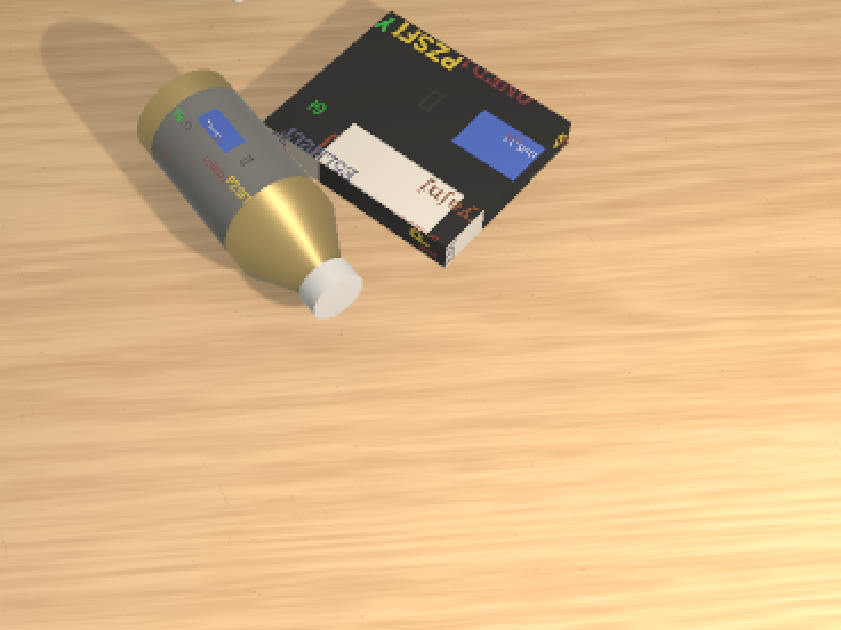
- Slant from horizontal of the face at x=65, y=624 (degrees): 0 degrees
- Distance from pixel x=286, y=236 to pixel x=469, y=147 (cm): 12.9 cm
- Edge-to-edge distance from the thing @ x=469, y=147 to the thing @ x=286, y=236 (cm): 0.7 cm
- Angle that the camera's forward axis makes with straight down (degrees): 32 degrees
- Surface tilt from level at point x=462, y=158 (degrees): 0 degrees
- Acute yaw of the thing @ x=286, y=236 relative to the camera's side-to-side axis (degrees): 53 degrees
